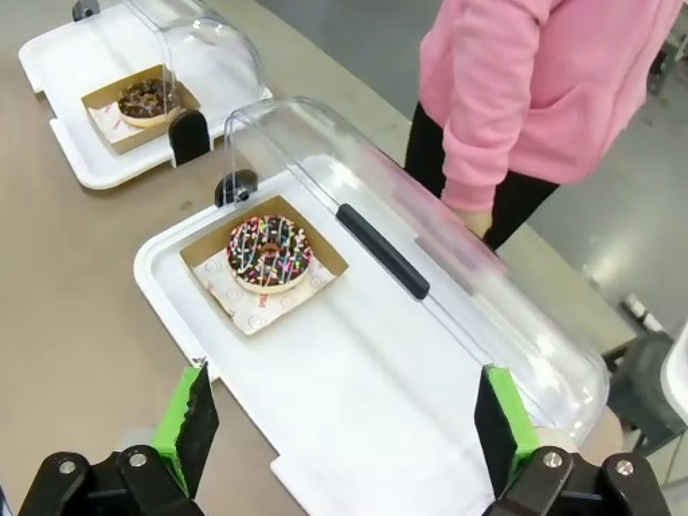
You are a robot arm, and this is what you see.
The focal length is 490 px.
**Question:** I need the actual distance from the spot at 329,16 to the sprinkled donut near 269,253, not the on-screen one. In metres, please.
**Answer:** Looks like 2.510 m.

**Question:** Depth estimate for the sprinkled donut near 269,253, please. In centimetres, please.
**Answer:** The depth is 52.4 cm.

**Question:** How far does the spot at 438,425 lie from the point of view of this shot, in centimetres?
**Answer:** Roughly 47.7 cm.

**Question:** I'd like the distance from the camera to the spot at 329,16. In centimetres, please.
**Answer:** Depth: 260.7 cm.

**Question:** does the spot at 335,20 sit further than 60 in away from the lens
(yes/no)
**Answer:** yes

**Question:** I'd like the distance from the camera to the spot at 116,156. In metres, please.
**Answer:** Looks like 0.606 m.

